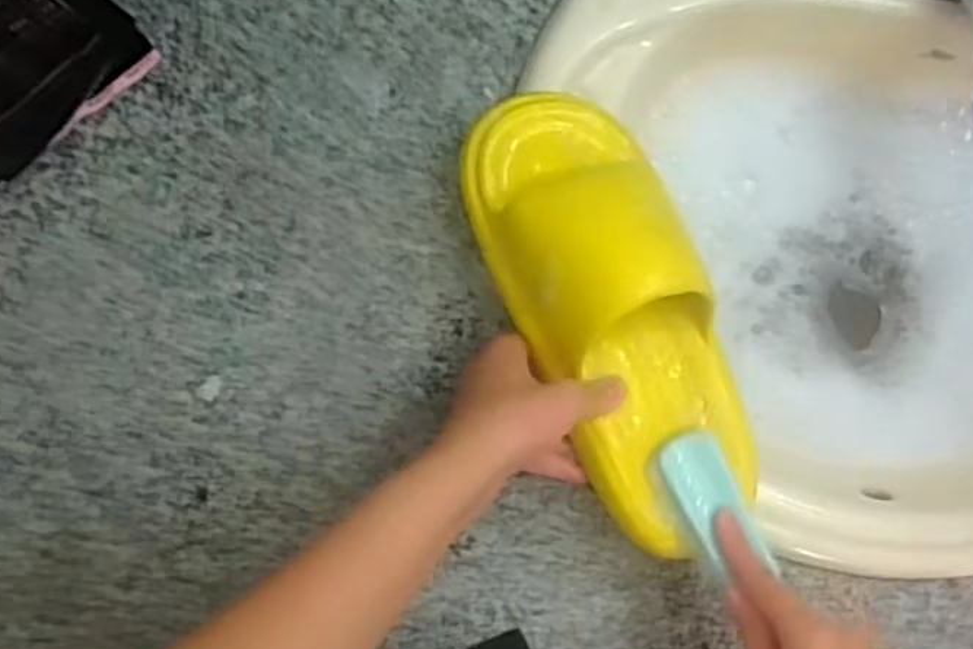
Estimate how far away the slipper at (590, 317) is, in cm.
46.5
